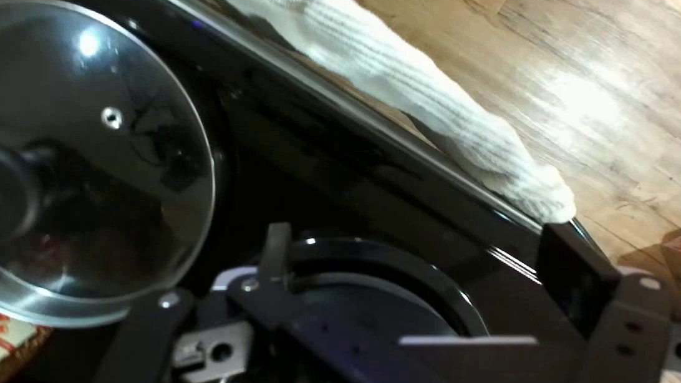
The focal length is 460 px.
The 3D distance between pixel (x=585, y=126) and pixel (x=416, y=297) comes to 115 cm.
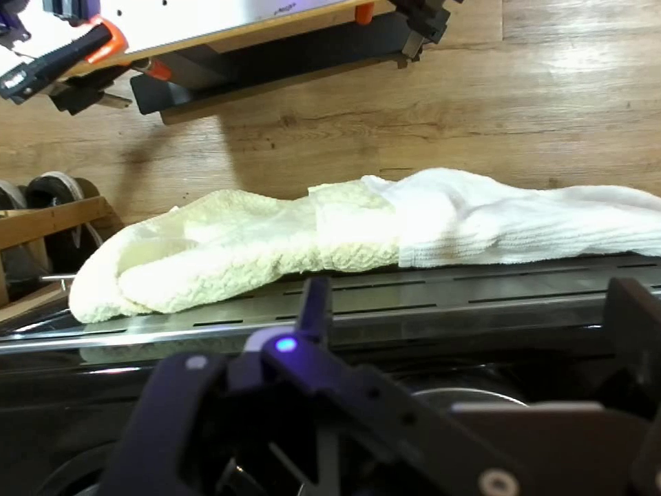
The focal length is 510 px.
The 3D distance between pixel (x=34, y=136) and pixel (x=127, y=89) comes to 27 cm.
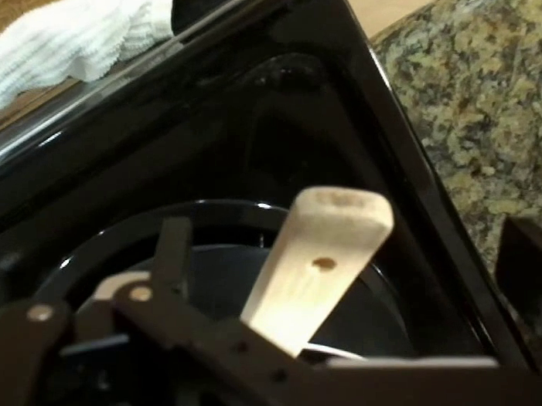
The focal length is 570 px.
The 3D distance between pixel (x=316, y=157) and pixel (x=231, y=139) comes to 5 cm.
